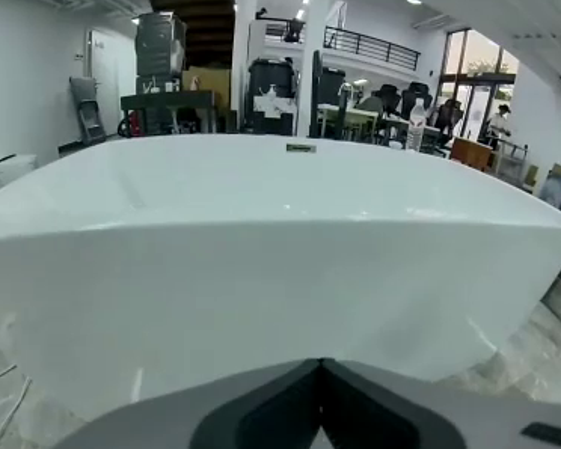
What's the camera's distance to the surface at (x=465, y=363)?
Estimated at 500 mm.
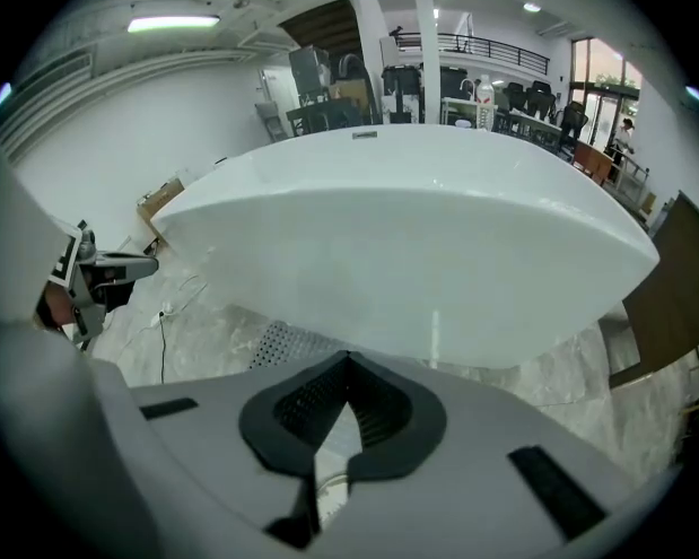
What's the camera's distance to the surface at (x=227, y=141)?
Estimated at 2295 mm.
